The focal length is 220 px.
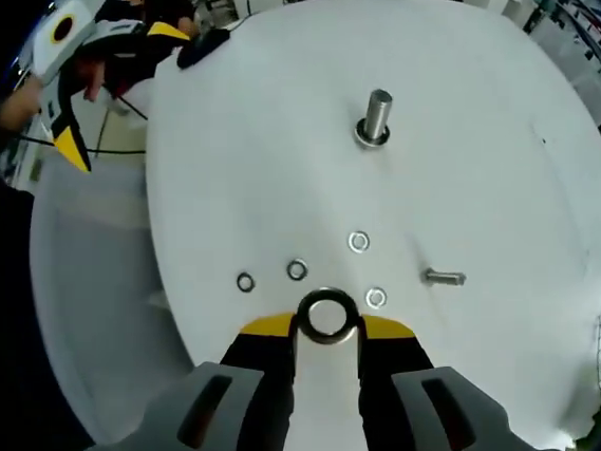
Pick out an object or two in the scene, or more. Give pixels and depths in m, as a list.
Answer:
- large bolt (374,116): 0.165 m
- small bolt (444,276): 0.146 m
- large washer (327,317): 0.187 m
- table (481,172): 0.188 m

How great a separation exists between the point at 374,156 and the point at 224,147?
6.47 inches

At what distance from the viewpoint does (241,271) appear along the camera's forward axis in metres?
0.205

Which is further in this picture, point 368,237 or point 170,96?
point 170,96

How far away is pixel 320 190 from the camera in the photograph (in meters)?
0.209

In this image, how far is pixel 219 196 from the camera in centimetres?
22.3

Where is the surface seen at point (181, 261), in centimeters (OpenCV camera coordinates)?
(-12.9, 3.9, 21.6)

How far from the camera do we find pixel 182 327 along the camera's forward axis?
202 mm

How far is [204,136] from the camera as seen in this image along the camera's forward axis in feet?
0.795

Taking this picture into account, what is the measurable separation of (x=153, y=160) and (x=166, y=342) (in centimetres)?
23.3

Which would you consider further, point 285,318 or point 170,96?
point 170,96

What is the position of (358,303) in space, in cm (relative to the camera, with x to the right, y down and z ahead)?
(5.0, 7.0, 18.5)

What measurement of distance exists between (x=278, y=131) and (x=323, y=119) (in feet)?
0.168

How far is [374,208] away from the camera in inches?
7.83

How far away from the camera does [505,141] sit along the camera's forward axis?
0.189 meters

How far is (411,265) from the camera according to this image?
184 mm

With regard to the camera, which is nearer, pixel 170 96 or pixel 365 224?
pixel 365 224

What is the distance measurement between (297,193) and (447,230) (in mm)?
152
